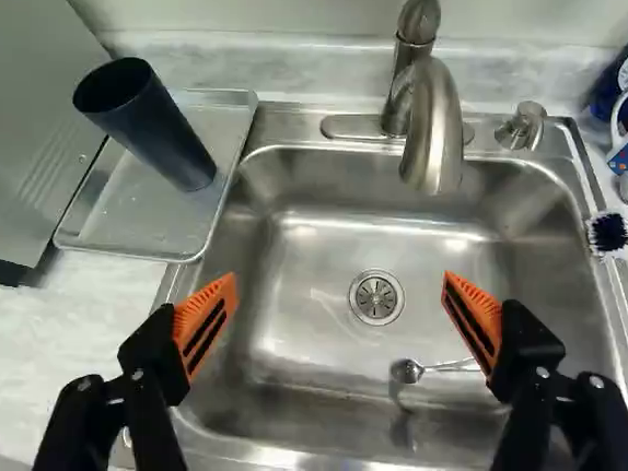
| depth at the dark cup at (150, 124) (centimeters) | 29.3 |
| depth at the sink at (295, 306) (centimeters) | 54.1 |
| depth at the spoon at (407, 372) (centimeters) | 48.4 |
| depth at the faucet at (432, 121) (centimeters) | 20.3 |
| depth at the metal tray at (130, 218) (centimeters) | 40.0 |
